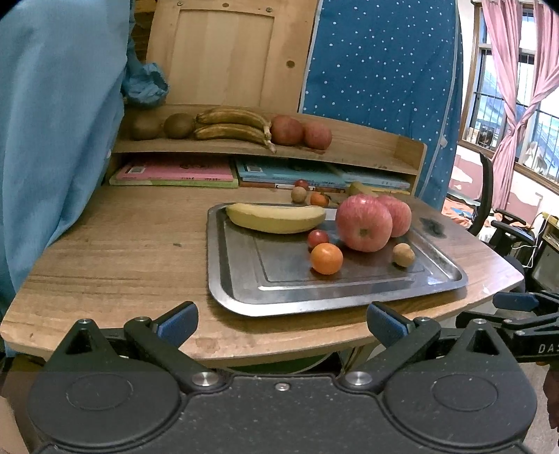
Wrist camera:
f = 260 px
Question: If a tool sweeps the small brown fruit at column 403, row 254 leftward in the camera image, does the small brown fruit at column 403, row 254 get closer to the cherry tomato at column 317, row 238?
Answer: Yes

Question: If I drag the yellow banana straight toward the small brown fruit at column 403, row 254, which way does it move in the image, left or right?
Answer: Right

